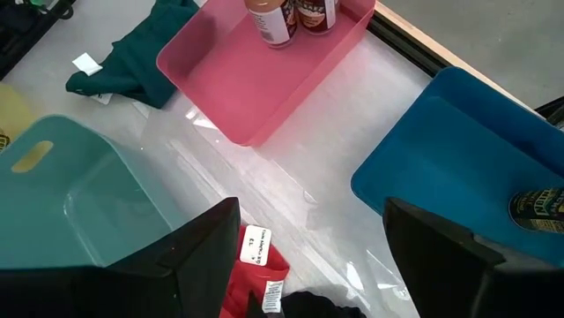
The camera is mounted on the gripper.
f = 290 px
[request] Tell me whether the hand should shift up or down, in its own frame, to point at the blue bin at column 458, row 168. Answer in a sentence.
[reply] Go down.
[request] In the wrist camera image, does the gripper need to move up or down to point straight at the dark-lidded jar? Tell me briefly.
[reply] Looks like down.
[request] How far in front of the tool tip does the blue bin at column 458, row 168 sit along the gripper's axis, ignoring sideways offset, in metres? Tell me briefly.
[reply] 0.245m or so.
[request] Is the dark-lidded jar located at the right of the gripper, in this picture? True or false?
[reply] true
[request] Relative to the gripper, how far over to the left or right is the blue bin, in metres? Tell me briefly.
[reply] Looks like 0.208m right.
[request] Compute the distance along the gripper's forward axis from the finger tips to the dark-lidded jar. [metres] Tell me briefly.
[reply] Roughly 0.165m.
